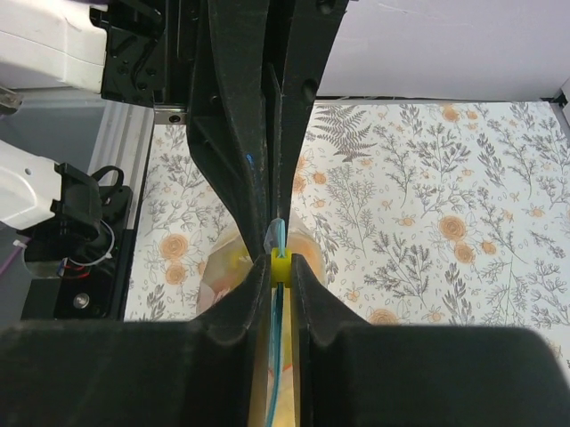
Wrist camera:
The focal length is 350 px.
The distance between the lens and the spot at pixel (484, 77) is 0.628 m.
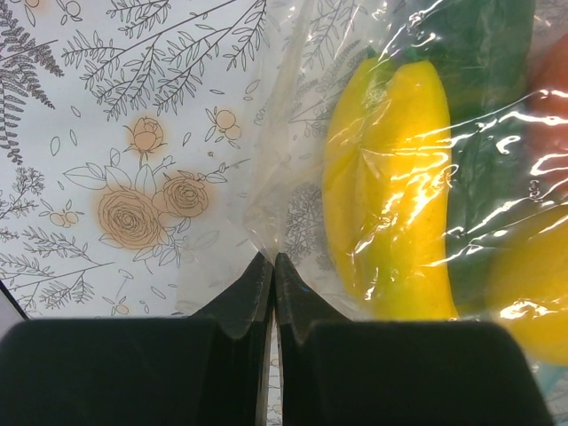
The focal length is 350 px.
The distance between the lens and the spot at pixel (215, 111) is 0.179 m.
